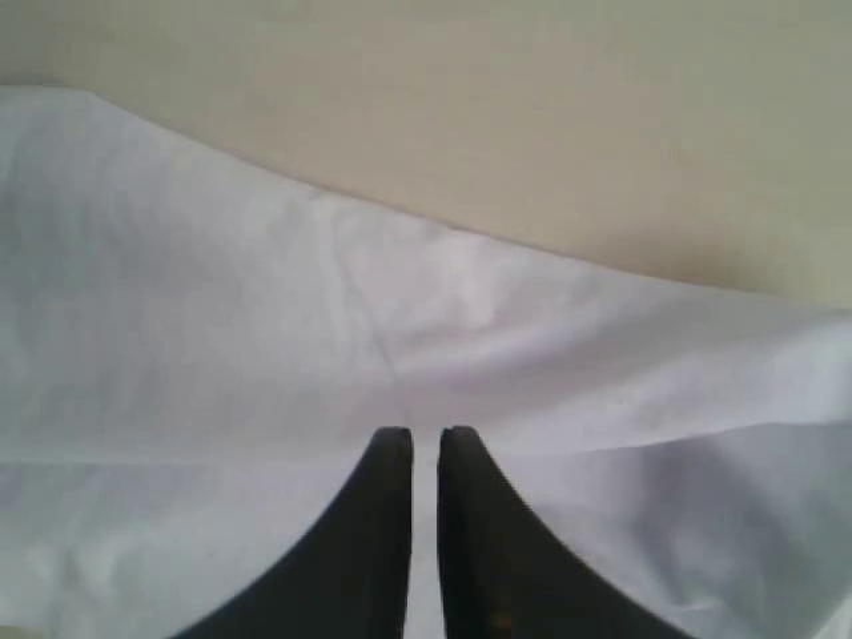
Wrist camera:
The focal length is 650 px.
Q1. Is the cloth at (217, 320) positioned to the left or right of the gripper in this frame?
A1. left

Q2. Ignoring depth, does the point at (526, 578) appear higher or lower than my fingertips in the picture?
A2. lower

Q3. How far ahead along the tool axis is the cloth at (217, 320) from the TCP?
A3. about 121 mm

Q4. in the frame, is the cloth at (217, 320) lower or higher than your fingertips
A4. higher

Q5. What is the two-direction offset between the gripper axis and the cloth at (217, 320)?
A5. 73 mm to the left, then 21 mm down

